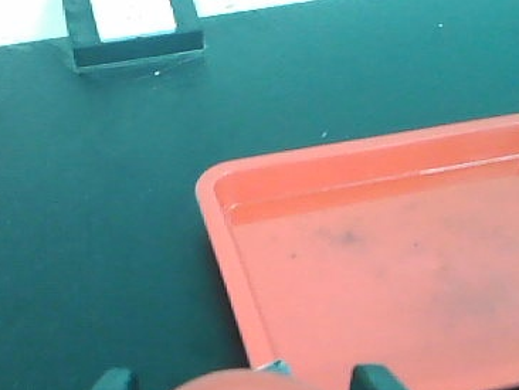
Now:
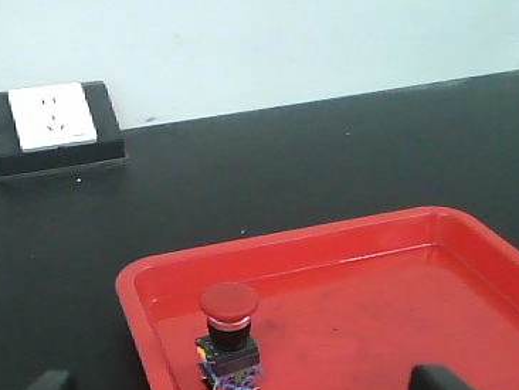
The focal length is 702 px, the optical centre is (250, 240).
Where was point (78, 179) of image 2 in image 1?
[157, 72]
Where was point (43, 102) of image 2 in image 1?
out of view
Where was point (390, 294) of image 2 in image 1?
[477, 209]
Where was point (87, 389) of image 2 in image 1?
[168, 293]
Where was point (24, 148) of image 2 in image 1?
[103, 37]
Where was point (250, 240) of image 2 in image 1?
[332, 147]
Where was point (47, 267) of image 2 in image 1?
[127, 166]
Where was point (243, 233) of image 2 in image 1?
[324, 136]
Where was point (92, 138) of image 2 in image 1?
[171, 28]
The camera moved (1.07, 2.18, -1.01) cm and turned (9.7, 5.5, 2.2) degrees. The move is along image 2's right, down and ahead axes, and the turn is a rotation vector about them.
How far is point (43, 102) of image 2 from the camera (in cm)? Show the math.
In image 1: out of view, so can't triangulate
Estimated depth ≈ 83.3 cm
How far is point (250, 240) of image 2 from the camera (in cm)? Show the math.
In image 1: (332, 147)
Lens distortion: small
Without the rotation = (332, 147) rotated by (-9.7, -5.5, -2.2) degrees = (262, 265)
Disparity in y = 265 - 240 = 25 px
Pixels from centre = 265 - 240 = 25 px
Depth = (focal length × move down - pixels from centre × move ahead) / disparity = (702 × 2.18 - 25 × (-1.01)) / 25 = (1530.36 - (-25.25)) / 25 = 1555.61 / 25 = 62.2 cm
